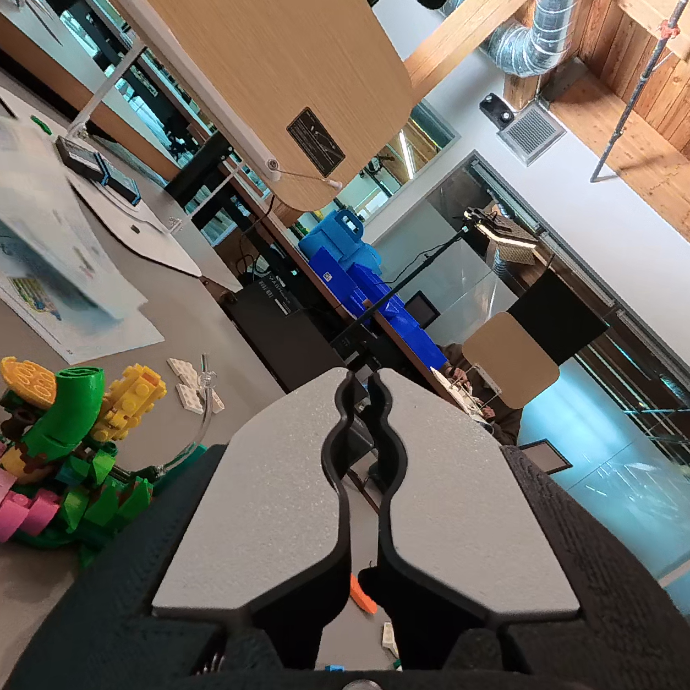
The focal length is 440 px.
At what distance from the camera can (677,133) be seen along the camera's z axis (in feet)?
11.56

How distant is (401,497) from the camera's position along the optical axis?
0.259ft

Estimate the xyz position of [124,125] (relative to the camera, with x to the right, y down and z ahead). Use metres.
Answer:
(-0.321, -0.313, 0.720)

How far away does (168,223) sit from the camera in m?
0.69

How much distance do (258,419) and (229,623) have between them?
4.9cm

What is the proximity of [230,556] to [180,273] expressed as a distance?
0.53 meters

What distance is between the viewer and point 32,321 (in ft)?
0.86

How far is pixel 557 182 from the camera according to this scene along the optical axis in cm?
391.2

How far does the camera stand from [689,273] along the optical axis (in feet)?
11.44

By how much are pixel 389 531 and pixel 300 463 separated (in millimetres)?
25

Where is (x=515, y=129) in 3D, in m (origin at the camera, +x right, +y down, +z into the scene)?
(1.502, -1.820, 4.060)

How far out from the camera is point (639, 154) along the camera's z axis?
12.128ft

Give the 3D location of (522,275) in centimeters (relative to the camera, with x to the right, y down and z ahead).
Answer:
(164.4, -59.3, 410.8)

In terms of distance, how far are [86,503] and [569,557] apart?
17.7 cm

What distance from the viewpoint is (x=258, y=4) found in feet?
1.77

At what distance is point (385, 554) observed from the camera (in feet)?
0.22

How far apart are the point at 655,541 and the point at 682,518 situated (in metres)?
0.28
